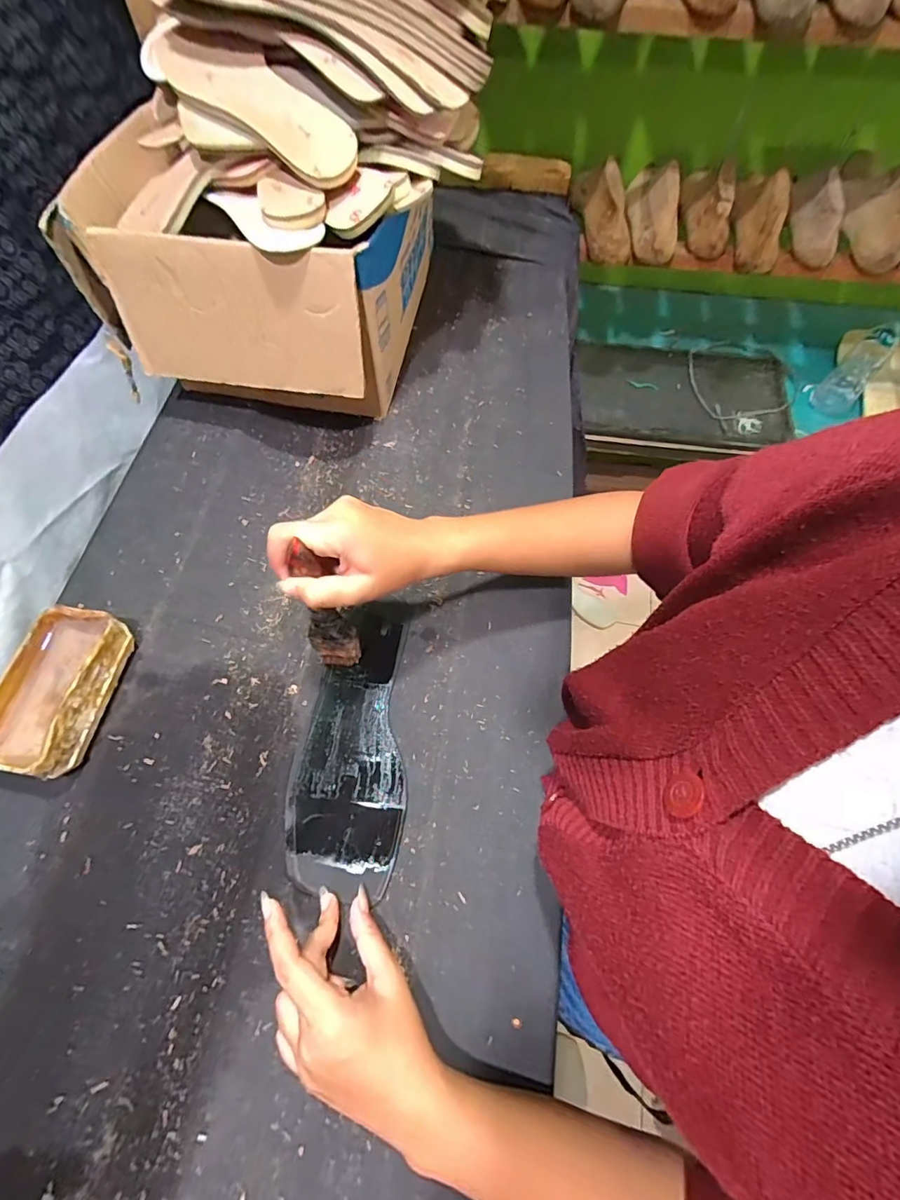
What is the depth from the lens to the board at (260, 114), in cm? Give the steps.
Edges: (151, 37), (353, 174)
Actual span parallel to the image plane ≈ 19.8 cm
Span in pixels = sqrt((353 - 151)^2 + (174 - 37)^2) = 244 px
Focal length ≈ 480 px
Distance = focal length * actual span / span in pixels = 480 * 19.8 / 244 = 39.0 cm
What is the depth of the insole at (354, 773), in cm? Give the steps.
Edges: (374, 613), (338, 897)
Actual span parallel to the image plane ≈ 23.4 cm
Span in pixels = sqrt((374 - 338)^2 + (897 - 613)^2) = 286 px
Distance = focal length * actual span / span in pixels = 480 * 23.4 / 286 = 39.3 cm
